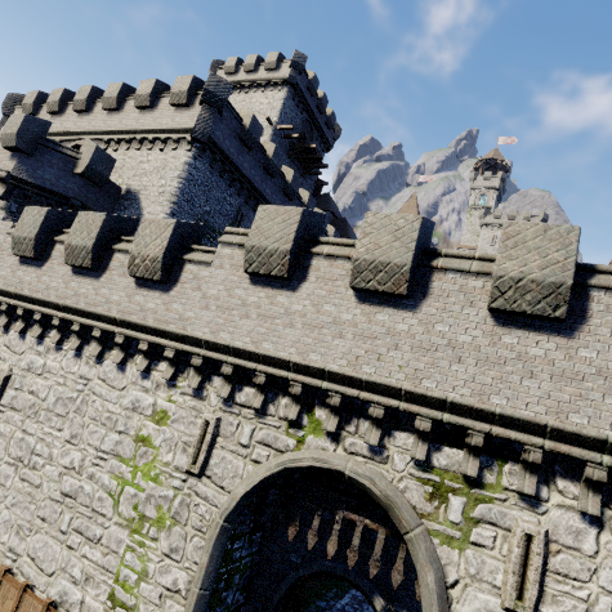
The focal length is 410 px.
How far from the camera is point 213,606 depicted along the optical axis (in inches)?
387

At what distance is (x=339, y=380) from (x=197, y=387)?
4.05 meters

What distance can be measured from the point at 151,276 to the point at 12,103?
31629mm

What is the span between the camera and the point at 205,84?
2375cm

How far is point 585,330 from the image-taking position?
24.1 feet

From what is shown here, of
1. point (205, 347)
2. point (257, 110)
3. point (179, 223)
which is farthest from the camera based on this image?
point (257, 110)

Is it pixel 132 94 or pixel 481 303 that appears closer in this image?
pixel 481 303

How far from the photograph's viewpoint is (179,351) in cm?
1144

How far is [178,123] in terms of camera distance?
24621 mm

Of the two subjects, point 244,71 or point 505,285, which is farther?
point 244,71

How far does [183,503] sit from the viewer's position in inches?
402

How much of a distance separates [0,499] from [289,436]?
31.8 feet

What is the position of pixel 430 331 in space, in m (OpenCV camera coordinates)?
(2.65, 0.55, 8.53)

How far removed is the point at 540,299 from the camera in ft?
24.6

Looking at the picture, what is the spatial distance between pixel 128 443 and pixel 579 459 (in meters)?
10.7

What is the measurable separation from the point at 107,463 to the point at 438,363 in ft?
30.6

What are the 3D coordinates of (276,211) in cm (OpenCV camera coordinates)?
(-73, -239, 1061)

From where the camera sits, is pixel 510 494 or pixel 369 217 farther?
pixel 369 217

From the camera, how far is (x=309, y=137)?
45414mm

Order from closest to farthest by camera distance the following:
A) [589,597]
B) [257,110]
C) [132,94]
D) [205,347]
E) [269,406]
[589,597]
[269,406]
[205,347]
[132,94]
[257,110]

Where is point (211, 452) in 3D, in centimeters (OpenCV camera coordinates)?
(-230, 365, 1032)

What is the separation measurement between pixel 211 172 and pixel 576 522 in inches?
953

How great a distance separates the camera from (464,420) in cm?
780
